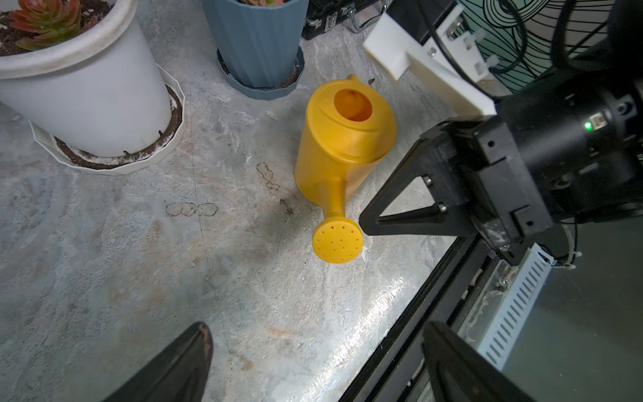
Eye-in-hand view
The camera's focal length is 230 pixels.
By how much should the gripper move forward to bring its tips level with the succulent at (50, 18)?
That'd be 7.4 inches.
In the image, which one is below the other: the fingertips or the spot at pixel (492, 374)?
The spot at pixel (492, 374) appears below the fingertips in the image.
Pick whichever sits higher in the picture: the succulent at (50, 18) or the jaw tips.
The succulent at (50, 18) is higher in the picture.
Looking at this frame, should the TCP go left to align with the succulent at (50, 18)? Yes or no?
yes
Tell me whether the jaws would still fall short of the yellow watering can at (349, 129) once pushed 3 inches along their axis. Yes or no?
yes
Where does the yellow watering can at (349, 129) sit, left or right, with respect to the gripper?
Right, I think.
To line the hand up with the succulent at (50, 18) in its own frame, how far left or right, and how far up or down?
You'd move 9.4 inches to the left and 5.4 inches up.
